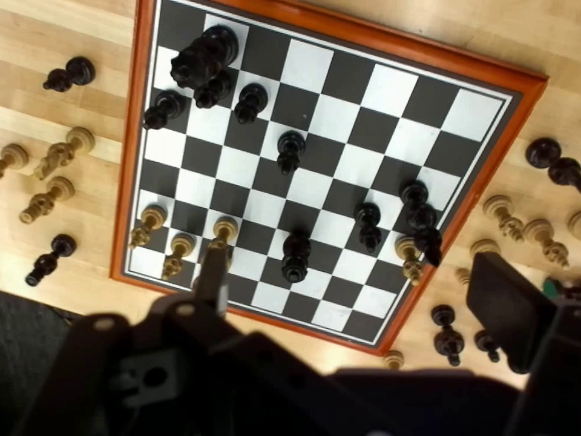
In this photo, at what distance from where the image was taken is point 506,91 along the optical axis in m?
0.407

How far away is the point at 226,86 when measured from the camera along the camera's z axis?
413 millimetres

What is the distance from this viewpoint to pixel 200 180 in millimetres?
478

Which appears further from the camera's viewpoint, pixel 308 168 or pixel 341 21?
pixel 308 168

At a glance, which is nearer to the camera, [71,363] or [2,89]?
[71,363]

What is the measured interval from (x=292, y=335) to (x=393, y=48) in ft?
1.229

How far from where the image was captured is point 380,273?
0.517m

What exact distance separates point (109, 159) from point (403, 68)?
327mm

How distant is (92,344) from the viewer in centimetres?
9.7

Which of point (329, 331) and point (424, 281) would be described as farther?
point (329, 331)

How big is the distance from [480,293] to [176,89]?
0.360m

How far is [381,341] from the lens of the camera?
57.2 centimetres

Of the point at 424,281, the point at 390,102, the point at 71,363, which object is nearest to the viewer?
the point at 71,363

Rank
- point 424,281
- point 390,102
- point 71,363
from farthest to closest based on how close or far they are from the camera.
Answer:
point 424,281, point 390,102, point 71,363

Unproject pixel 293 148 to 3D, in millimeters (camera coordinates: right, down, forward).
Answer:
(2, -68, 432)

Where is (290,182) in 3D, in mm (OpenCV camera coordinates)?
(-1, -37, 470)

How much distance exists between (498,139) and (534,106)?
0.148 feet

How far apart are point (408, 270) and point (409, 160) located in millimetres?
111

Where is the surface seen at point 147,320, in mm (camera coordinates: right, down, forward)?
(-38, 27, 117)

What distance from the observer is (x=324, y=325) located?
0.567 meters

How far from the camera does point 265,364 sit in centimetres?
8.8

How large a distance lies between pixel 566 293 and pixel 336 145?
311mm

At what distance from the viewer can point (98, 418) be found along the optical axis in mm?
79
